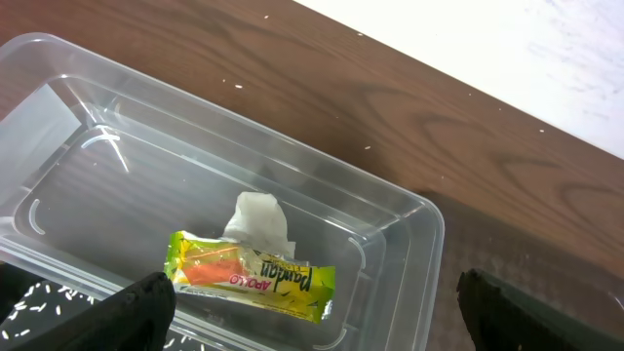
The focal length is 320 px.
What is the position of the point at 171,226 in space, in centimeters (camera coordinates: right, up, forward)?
(-13.0, -4.5, 28.4)

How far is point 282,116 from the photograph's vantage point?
36.0 centimetres

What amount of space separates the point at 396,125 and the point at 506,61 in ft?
0.559

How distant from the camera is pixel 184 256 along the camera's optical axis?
25.0cm

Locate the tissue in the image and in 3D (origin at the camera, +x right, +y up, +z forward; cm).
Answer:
(259,218), at (-4.6, -3.6, 26.6)

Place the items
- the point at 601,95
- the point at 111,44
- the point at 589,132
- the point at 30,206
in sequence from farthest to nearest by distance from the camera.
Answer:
the point at 589,132 > the point at 601,95 > the point at 111,44 > the point at 30,206

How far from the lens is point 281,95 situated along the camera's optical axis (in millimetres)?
372

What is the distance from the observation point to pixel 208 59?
371 millimetres

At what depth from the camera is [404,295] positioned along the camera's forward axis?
0.728 ft

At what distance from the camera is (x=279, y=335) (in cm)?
26.6

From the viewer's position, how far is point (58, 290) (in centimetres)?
24.4

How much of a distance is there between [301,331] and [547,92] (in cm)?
43.0

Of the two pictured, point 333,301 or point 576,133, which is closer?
point 333,301

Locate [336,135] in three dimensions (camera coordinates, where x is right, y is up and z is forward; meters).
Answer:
(0.025, 0.048, 0.364)

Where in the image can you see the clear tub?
[409,234]

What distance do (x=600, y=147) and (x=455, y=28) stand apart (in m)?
0.283

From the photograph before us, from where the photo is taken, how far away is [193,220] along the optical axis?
290mm

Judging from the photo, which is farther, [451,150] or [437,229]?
[451,150]

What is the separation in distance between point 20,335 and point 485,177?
46.3 cm
